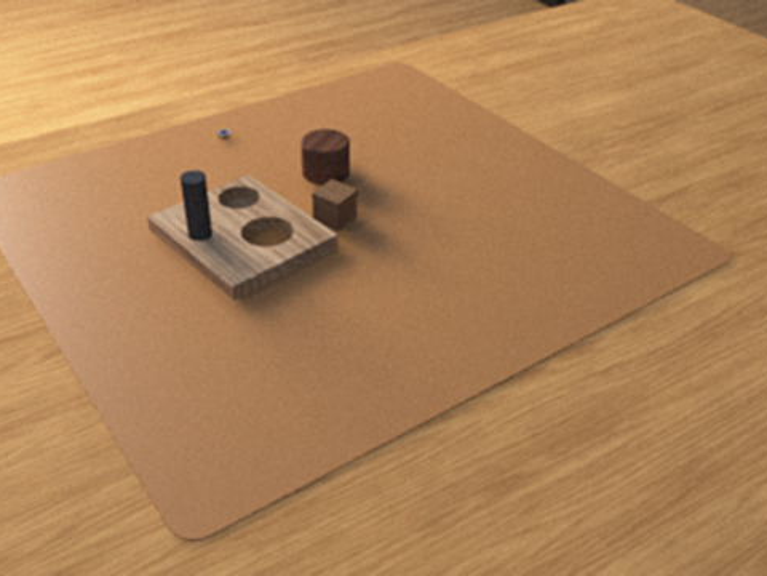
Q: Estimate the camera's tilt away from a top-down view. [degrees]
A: roughly 51°
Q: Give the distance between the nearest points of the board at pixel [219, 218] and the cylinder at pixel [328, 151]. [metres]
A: roughly 0.039 metres
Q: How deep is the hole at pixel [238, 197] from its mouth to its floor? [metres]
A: roughly 0.011 metres
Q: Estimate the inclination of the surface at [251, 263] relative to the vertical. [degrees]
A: roughly 90°
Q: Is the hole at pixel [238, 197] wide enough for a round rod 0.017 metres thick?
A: yes
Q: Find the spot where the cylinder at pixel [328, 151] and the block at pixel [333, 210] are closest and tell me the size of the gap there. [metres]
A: roughly 0.029 metres
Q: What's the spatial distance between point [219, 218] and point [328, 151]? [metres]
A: roughly 0.103 metres
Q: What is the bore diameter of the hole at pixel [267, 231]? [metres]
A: roughly 0.038 metres
